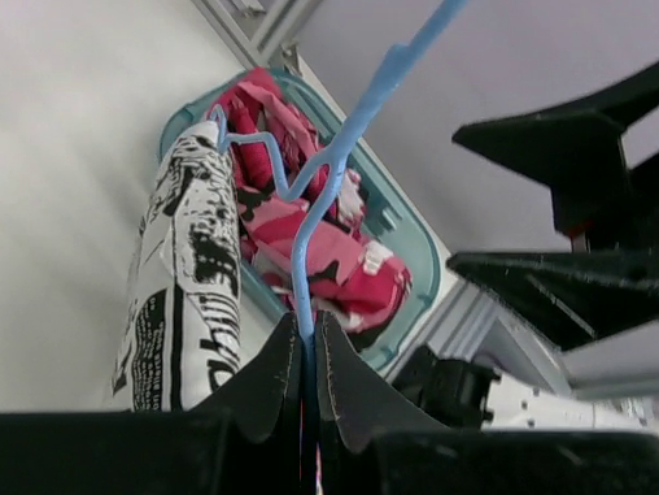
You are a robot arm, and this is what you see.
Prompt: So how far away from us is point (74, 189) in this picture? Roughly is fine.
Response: About 53 cm from the camera.

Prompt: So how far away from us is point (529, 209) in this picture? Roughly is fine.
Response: I'd say 75 cm.

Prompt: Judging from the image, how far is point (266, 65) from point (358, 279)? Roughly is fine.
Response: Roughly 35 cm.

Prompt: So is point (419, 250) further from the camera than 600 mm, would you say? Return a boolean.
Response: true

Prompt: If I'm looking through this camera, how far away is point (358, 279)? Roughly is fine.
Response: Point (358, 279) sits about 52 cm away.

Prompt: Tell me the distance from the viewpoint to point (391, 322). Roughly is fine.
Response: The depth is 60 cm.

